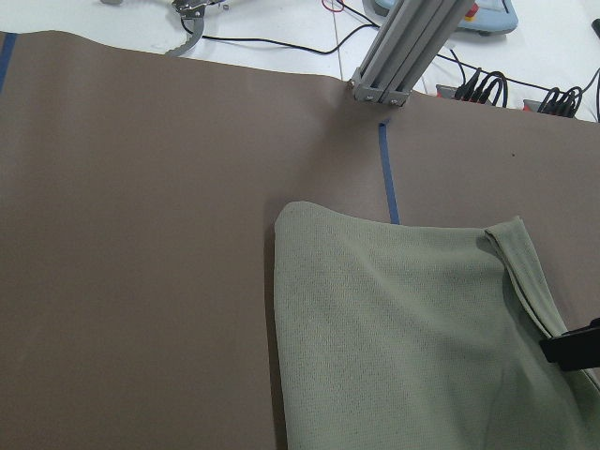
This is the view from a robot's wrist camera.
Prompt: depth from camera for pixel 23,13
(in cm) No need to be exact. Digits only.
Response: 58

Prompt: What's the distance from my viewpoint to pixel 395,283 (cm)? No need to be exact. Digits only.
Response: 44

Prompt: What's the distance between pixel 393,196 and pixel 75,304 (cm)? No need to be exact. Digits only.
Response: 33

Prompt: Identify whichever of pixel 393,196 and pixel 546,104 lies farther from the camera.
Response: pixel 546,104

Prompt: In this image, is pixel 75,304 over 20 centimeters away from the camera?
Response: yes

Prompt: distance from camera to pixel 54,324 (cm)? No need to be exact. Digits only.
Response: 34

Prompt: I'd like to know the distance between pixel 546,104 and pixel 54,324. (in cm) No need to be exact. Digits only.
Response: 75

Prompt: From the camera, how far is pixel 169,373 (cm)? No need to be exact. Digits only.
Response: 35

